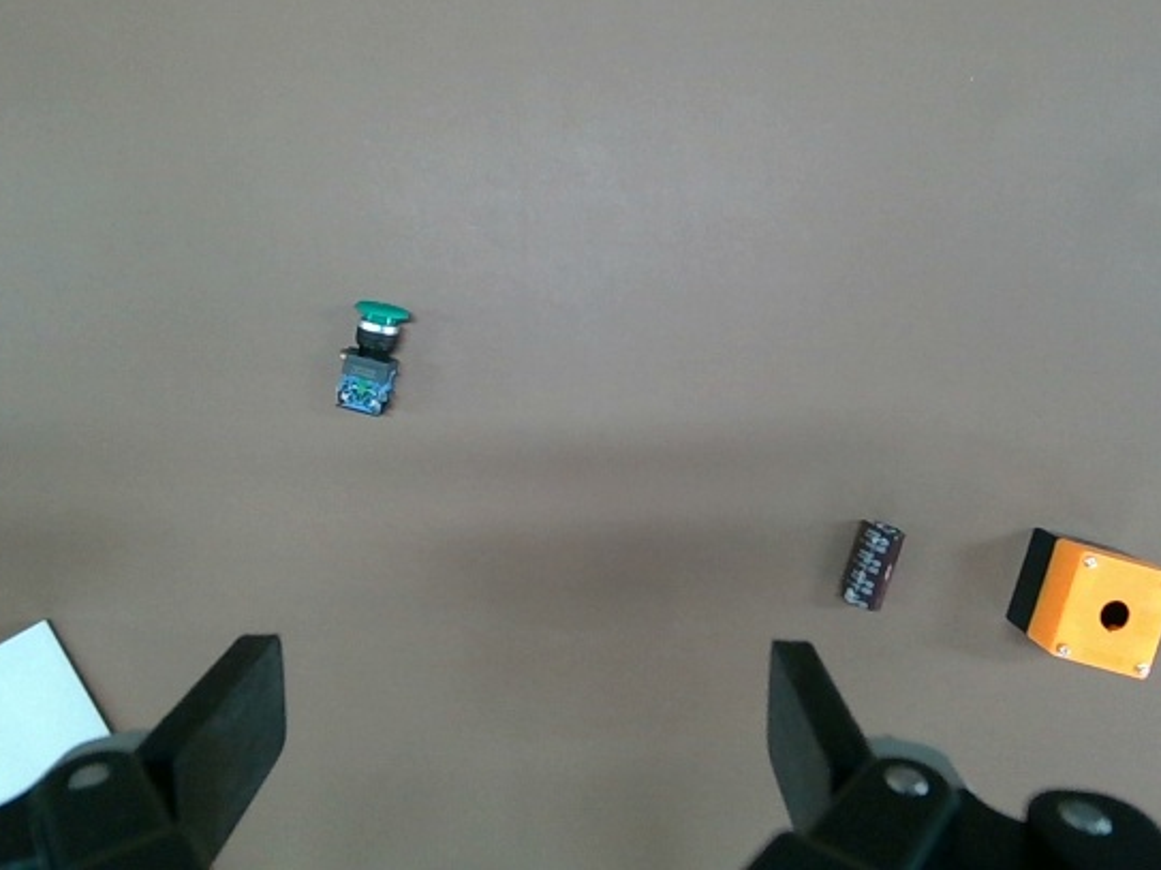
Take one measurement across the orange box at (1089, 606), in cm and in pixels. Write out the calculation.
True size ≈ 8.2 cm
Edge pixels: (1073, 658), (1109, 549)
Size in pixels = √((1109 − 1073)² + (658 − 549)²) = 115 px
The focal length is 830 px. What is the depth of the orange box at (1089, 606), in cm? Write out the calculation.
Depth = focal length × true size ÷ size in pixels = 830 × 8.2 ÷ 115 = 59.2 cm
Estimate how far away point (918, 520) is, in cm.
63.1
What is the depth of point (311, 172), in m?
0.610
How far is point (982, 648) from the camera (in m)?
0.639
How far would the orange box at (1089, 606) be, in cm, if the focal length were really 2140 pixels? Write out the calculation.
Depth = focal length × true size ÷ size in pixels = 2140 × 8.2 ÷ 115 = 152.6 cm
